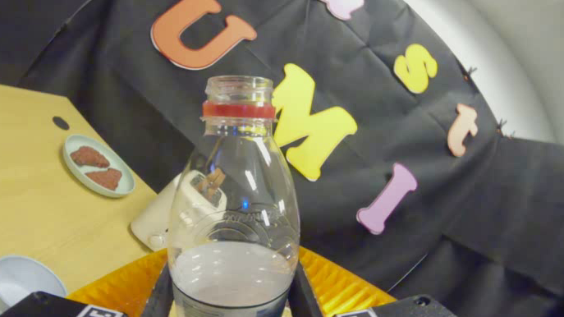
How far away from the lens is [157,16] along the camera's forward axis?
737mm

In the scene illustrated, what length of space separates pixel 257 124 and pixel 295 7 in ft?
3.273

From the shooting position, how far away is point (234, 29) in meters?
0.817

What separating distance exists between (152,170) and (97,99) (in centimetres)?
33.6

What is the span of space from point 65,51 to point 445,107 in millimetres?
1608

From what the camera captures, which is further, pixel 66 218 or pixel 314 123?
pixel 314 123

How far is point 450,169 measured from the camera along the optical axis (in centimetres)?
108.9

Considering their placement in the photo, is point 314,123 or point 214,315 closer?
point 214,315

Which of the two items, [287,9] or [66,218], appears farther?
[287,9]

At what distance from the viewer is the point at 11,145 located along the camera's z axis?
0.331 metres

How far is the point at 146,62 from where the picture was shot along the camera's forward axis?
74.6 cm

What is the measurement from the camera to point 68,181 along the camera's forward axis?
417 millimetres

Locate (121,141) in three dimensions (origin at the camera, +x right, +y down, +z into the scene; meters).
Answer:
(-0.504, -0.058, 0.745)

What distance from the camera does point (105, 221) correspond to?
16.43 inches

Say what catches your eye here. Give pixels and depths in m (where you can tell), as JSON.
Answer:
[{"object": "uncapped bottle", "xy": [233, 236], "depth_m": 0.094}, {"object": "cup", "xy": [20, 282]}]

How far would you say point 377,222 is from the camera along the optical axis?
994 mm

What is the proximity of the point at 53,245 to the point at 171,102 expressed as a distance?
62.3 cm

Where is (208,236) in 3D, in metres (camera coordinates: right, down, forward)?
(-0.026, 0.034, 0.094)
